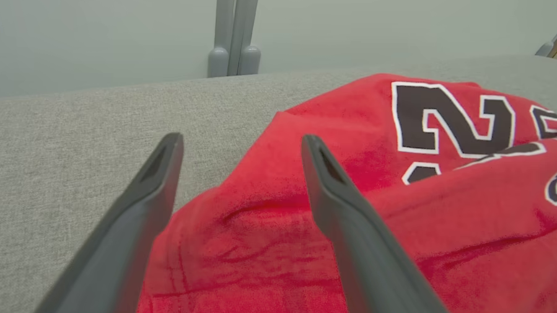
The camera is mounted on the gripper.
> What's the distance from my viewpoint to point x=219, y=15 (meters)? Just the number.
0.510
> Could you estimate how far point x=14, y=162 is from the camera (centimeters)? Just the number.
17.3
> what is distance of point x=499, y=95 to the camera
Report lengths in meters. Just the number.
0.204
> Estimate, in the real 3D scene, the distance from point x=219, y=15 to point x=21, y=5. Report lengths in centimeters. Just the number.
30.9
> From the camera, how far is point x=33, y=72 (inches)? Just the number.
17.7
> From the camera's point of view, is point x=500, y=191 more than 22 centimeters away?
No.
